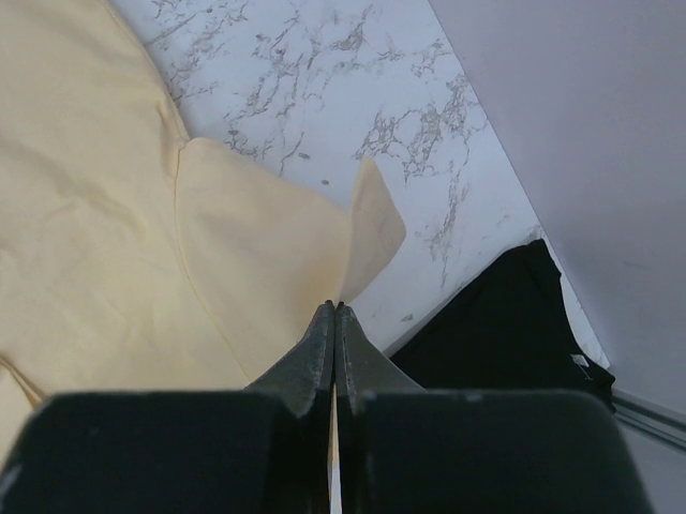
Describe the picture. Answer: A dark gripper is over a pale yellow garment on a white marbled surface, with a folded black cloth to the right and a plain grey surface beyond it.
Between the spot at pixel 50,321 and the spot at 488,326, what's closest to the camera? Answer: spot at pixel 50,321
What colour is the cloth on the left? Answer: The cloth on the left is pale yellow.
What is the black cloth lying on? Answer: The white marbled surface.
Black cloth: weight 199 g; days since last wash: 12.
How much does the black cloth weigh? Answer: 199 g
